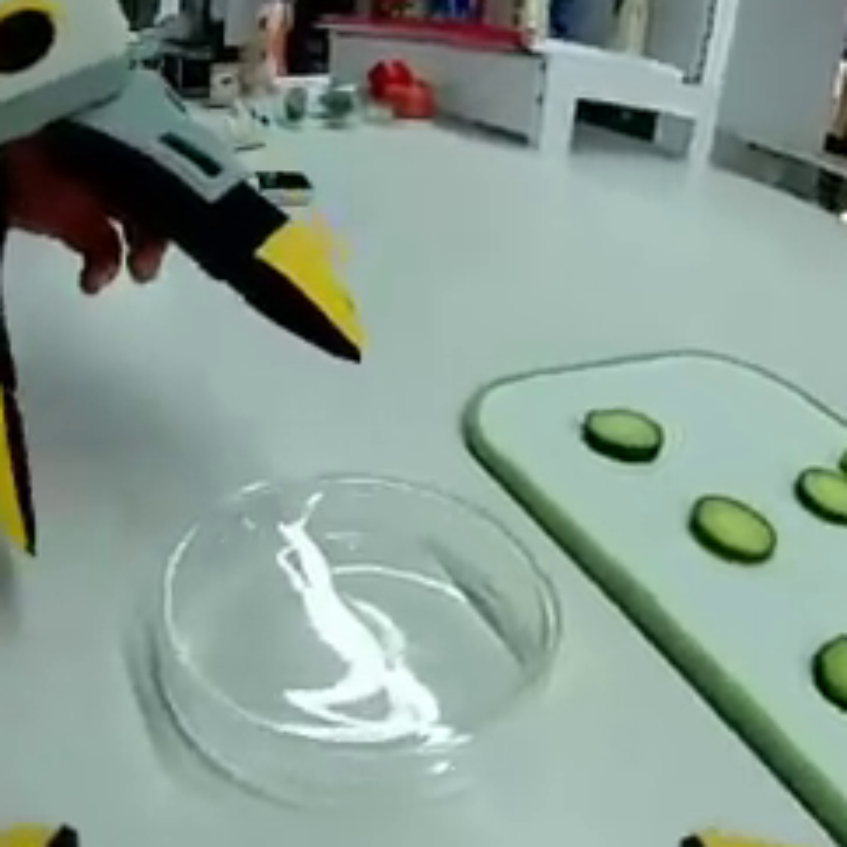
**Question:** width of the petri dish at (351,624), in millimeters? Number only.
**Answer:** 111

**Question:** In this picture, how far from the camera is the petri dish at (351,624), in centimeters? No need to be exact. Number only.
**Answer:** 20

